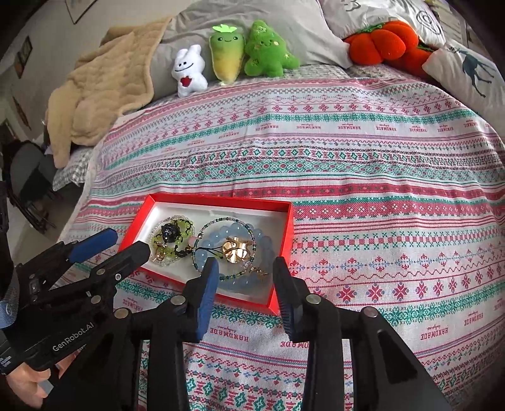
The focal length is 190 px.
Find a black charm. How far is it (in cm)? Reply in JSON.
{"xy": [170, 230], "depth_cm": 19.4}
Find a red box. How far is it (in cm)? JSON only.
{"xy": [270, 307], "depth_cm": 12.7}
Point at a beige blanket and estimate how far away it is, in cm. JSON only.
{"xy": [109, 82], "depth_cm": 58.6}
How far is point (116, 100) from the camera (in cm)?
61.7
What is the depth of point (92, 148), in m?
0.708
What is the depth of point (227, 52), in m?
0.438
